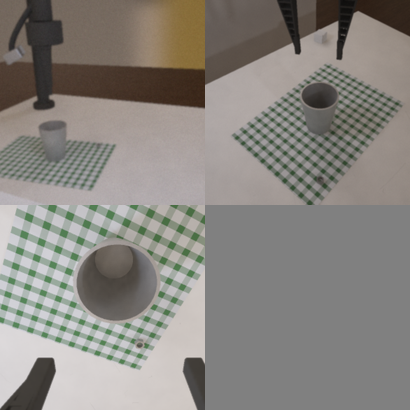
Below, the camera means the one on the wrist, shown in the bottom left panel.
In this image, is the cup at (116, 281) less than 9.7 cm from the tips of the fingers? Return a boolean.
False
